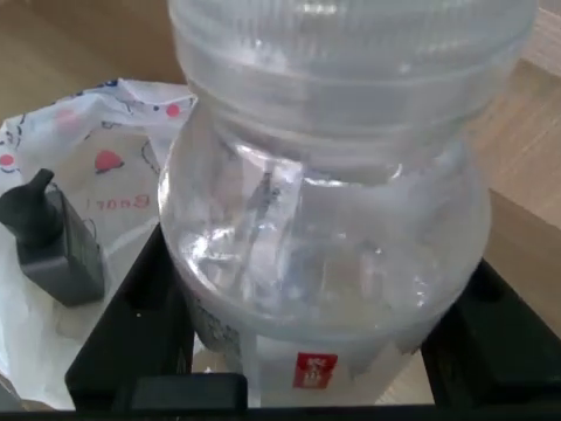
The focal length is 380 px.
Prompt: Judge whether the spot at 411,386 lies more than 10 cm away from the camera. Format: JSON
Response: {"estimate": true}

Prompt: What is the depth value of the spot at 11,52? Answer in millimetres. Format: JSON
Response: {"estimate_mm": 466}

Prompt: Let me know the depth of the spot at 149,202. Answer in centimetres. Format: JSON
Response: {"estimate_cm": 38.9}

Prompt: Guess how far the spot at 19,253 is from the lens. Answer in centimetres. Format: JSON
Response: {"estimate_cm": 25.2}

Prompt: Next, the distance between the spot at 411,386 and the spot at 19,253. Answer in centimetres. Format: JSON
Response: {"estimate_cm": 33.9}

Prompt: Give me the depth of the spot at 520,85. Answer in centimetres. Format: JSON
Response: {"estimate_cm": 35.7}

